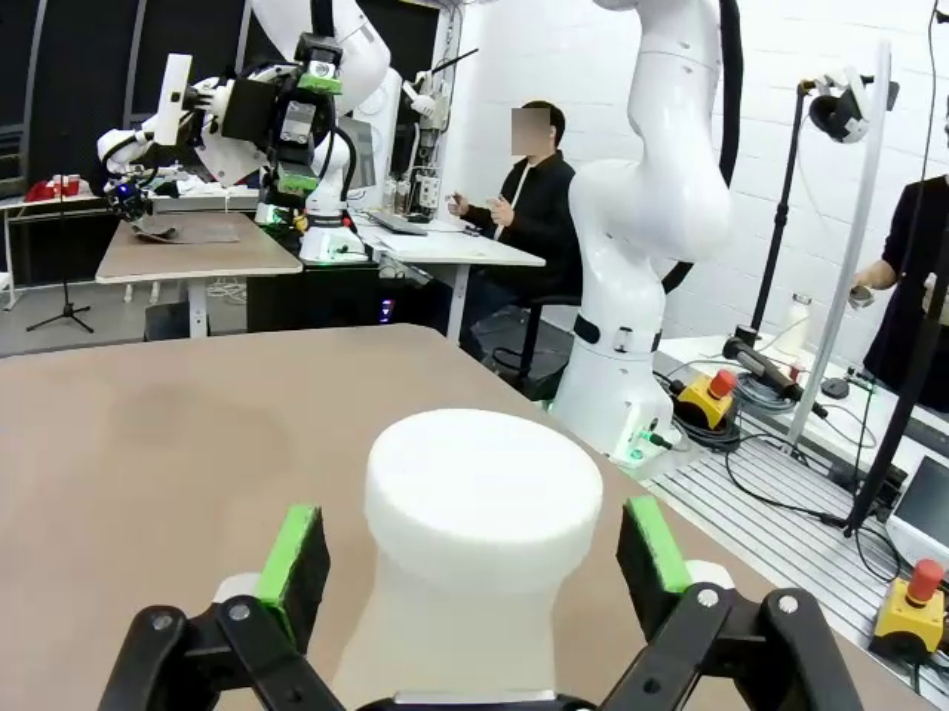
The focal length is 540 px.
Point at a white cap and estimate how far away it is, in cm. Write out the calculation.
Position in the image: (482, 499)
Edges: (368, 483), (596, 519)
Size in the image = sqrt((596 - 368)^2 + (519 - 483)^2) = 231 px
True size ≈ 4.7 cm
Depth = focal length * true size / size in the image = 540 * 4.7 / 231 = 11.0 cm
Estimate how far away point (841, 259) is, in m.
2.022
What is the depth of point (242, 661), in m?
0.084
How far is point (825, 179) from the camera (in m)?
2.025
